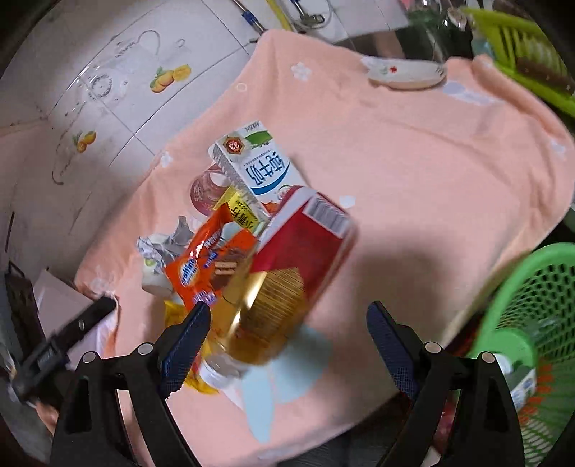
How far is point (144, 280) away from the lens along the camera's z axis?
285 mm

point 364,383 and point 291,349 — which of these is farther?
point 291,349

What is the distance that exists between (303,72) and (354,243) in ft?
1.287

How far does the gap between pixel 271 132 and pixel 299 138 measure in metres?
0.087

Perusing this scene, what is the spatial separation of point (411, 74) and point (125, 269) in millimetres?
851

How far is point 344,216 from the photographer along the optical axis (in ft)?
0.546

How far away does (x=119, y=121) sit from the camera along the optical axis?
1.083 feet

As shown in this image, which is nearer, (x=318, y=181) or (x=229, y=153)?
(x=229, y=153)

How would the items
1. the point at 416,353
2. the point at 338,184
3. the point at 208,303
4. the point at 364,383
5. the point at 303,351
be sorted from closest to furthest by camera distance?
1. the point at 416,353
2. the point at 364,383
3. the point at 303,351
4. the point at 208,303
5. the point at 338,184

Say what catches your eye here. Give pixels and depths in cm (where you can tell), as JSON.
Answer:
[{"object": "white milk carton", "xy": [259, 169], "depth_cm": 23.3}, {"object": "green basket", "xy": [532, 323]}]

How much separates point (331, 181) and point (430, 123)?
0.549 ft

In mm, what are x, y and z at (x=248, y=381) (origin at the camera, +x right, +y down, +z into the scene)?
(-36, 128, 176)

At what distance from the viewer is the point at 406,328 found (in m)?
0.080

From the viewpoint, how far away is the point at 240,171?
0.222 metres

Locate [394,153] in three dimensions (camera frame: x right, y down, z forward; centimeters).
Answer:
(13.2, -11.2, 23.2)

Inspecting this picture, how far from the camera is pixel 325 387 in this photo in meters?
0.143

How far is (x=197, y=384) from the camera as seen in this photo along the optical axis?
0.579 feet

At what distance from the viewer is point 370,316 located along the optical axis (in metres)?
0.103
